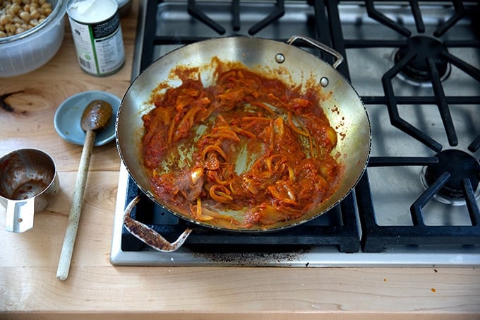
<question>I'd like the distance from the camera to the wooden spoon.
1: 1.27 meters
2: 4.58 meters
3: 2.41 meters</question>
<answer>1</answer>
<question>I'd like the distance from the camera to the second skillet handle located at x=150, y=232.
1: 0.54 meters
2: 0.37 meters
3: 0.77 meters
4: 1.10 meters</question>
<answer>4</answer>
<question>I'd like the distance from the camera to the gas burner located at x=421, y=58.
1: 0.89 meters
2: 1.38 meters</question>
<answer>2</answer>
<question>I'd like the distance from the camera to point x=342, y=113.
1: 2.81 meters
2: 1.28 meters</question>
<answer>2</answer>
